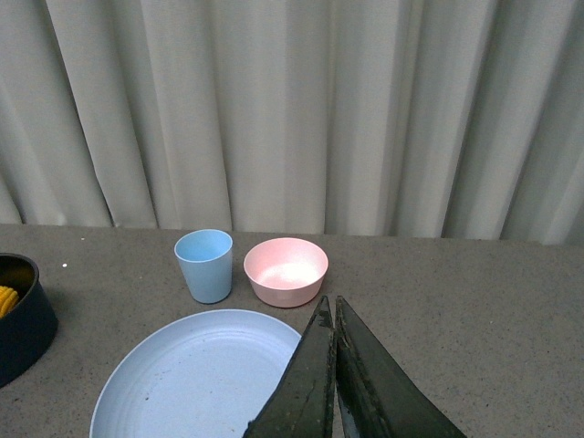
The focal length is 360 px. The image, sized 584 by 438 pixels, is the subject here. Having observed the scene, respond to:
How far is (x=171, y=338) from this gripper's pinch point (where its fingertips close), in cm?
38.2

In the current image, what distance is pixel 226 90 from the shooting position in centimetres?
56.5

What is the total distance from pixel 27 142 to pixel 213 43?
0.36 m

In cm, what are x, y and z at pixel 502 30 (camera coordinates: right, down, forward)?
(30.1, -27.7, 51.6)

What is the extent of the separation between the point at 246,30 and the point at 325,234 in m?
0.36

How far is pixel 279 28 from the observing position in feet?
1.61

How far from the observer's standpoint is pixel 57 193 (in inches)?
25.58

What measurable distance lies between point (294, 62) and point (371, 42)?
113 mm

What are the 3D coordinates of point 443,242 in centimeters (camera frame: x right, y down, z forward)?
(27.1, 3.4, 65.1)

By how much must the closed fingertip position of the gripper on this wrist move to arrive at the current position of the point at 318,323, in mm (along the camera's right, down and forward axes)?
(-2, 1, -14)

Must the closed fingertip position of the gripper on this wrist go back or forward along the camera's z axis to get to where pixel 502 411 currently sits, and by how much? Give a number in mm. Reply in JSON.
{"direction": "forward", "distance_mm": 271}

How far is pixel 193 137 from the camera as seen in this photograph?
58.2 centimetres

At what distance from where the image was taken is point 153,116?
589 millimetres

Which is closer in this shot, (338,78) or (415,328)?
(415,328)

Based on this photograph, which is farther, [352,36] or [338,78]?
[338,78]

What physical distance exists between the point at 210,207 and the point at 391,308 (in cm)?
35.8

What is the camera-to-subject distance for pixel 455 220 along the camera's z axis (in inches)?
26.79

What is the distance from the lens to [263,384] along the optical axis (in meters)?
0.39

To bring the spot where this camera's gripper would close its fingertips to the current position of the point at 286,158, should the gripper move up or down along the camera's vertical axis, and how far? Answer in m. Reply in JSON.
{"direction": "up", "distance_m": 0.129}

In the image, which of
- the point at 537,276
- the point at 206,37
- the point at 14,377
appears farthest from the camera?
the point at 537,276

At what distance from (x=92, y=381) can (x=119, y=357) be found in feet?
0.12

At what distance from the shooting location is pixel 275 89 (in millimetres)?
538

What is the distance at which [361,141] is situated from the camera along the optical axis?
590 mm

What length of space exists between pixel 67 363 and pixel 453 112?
2.054 ft

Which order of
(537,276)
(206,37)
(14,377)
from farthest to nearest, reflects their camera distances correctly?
(537,276) → (206,37) → (14,377)

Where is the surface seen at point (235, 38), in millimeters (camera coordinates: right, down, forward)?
(-81, -265, 517)

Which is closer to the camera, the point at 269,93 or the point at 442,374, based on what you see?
the point at 442,374
